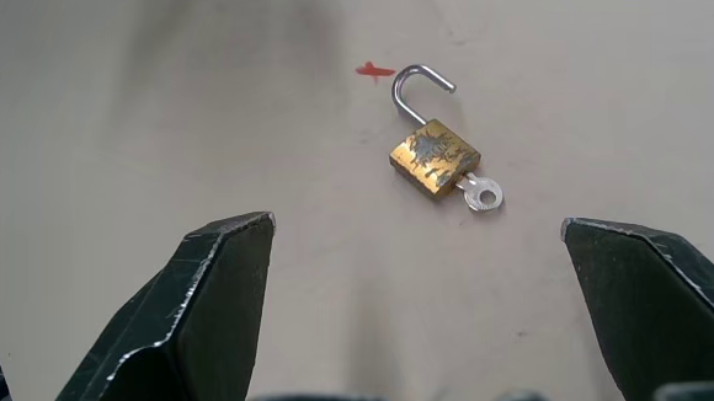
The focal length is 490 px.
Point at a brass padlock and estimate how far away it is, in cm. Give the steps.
Location: (435, 159)
Edge pixels: (391, 164), (456, 135)
Apparent size = √((456 − 391)² + (164 − 135)²) = 71 px
Actual size ≈ 2.6 cm
Distance = focal length × actual size / apparent size = 490 × 2.6 / 71 = 17.9 cm
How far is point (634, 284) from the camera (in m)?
0.078
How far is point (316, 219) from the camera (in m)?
0.175
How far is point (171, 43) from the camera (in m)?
0.224
